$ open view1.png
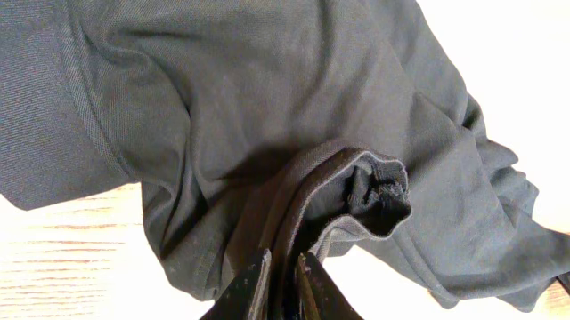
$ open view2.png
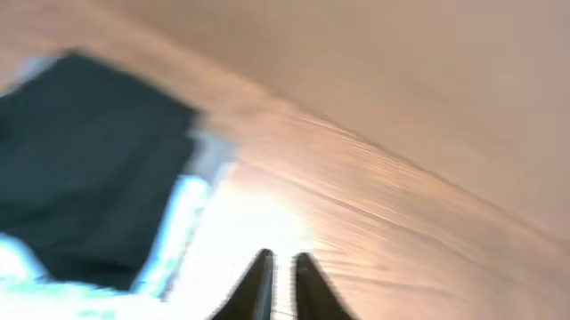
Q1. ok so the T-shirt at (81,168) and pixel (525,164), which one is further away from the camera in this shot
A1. Pixel (525,164).

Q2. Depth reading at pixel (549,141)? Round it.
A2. About 0.49m.

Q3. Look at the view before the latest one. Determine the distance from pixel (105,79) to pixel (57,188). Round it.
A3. About 0.07m.

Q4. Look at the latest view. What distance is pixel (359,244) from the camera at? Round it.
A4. About 0.55m.

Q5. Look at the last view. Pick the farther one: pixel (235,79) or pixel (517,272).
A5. Pixel (517,272).

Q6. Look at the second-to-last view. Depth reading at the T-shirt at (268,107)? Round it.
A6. About 0.20m.

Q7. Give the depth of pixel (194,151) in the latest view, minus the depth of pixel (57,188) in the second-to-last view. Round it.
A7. 0.21m.

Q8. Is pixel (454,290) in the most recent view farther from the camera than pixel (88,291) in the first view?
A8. Yep.

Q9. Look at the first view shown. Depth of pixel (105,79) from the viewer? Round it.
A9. About 0.16m.

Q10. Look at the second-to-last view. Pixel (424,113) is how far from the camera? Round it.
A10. About 0.23m.

